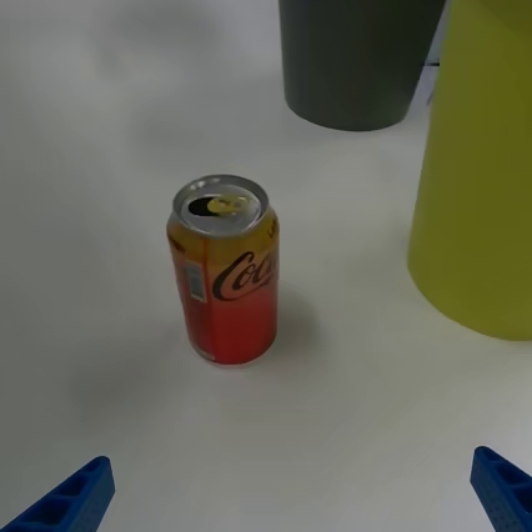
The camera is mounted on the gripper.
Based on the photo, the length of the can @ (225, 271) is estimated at 0.13 m.
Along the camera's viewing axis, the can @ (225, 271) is 0.28 m out.
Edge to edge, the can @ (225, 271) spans 0.06 m.
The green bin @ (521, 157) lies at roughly 0.27 m from the camera.
